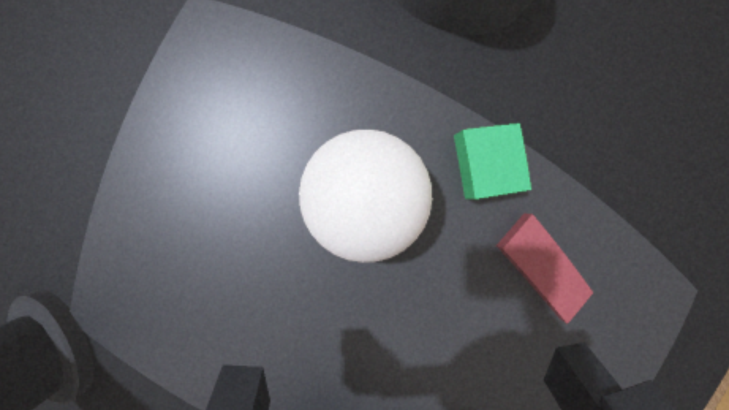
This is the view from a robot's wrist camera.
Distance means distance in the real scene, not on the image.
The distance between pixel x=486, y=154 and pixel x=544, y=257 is 6.6cm.
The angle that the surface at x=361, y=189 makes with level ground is 8°.
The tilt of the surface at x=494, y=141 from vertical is 90°.
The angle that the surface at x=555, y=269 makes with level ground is 0°.
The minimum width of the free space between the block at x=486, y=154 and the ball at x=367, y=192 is 2.5cm.
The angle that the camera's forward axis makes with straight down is 2°.
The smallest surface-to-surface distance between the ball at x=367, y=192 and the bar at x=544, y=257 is 5.1cm.
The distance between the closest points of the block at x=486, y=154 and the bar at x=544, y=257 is 1.4cm.
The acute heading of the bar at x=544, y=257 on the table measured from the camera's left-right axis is 43°.
